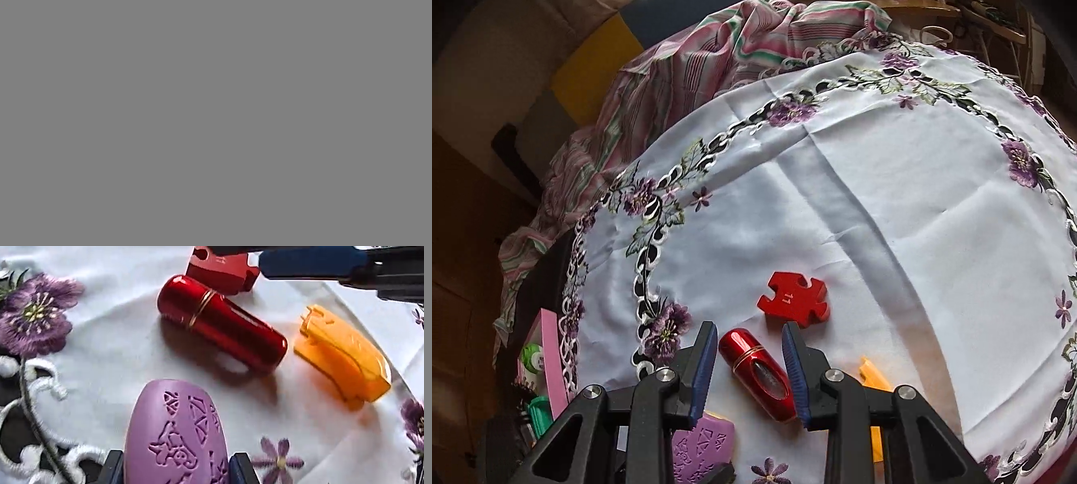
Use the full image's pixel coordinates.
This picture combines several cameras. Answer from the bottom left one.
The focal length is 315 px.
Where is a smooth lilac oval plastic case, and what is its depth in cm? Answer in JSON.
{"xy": [177, 479], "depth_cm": 10.1}
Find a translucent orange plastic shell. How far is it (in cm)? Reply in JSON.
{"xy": [343, 355], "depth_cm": 16.5}
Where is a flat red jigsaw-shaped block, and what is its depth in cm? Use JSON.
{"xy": [218, 273], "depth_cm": 18.7}
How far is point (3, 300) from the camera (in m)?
0.156
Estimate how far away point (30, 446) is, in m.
0.123
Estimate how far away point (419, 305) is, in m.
0.274
